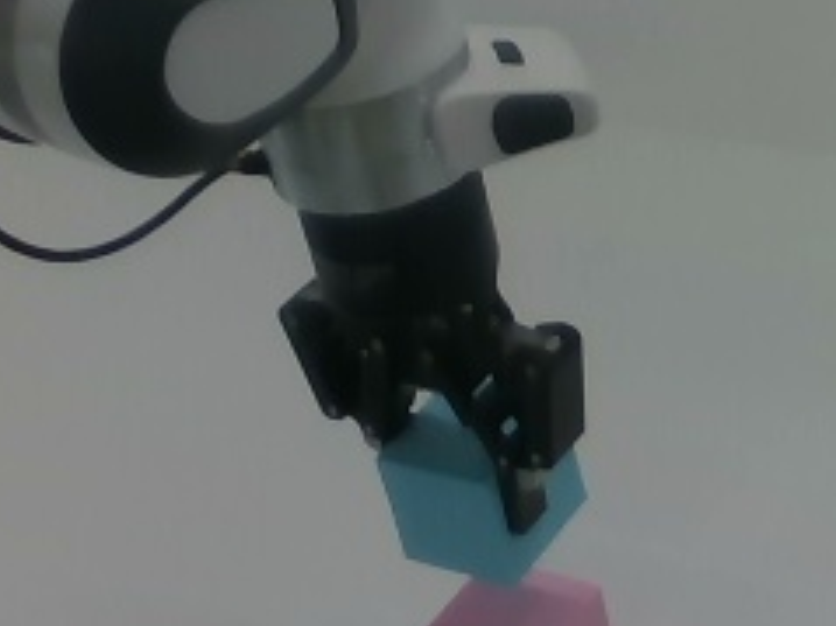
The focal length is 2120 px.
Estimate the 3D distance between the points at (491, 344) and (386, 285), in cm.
5.3
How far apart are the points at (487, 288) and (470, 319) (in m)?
0.01
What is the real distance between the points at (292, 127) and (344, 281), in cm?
7.3
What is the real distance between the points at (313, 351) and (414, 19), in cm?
19.0
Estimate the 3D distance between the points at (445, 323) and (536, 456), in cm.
6.7
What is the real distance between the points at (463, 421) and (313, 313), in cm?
8.6
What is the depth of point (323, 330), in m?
0.90
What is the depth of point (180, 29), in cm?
68.4
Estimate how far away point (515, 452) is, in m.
0.88
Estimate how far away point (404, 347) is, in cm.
87.6
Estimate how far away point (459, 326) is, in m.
0.85
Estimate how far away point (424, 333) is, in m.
0.86
